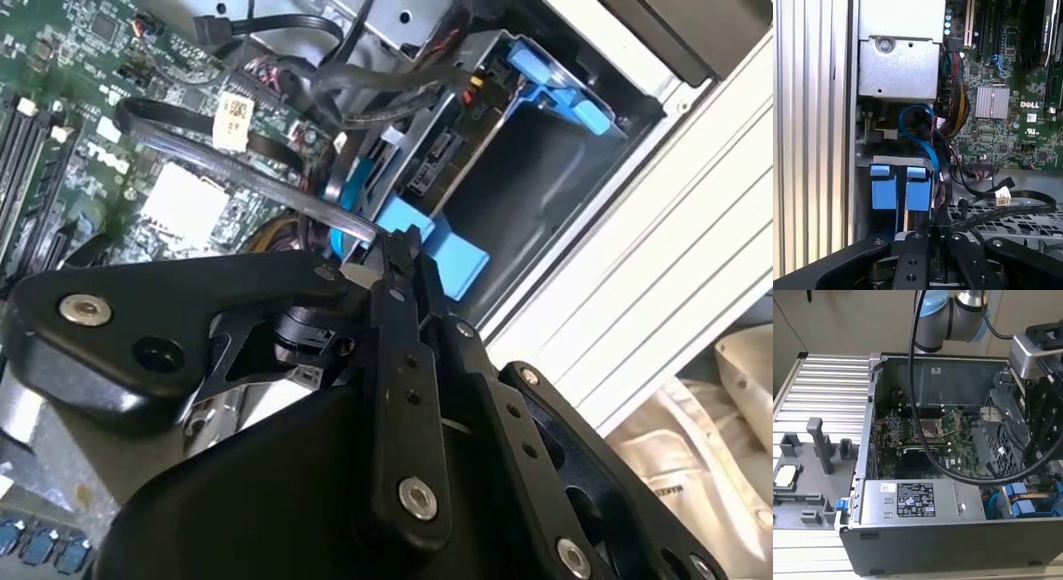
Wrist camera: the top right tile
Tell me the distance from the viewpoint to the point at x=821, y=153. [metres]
0.361 m.
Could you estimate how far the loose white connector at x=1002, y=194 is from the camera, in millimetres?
325 mm.
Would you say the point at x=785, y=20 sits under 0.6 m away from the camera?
Yes.
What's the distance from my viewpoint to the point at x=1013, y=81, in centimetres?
33.0 cm.
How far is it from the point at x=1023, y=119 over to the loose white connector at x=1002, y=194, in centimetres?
11.0 cm.
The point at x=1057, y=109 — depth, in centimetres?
31.8 cm.
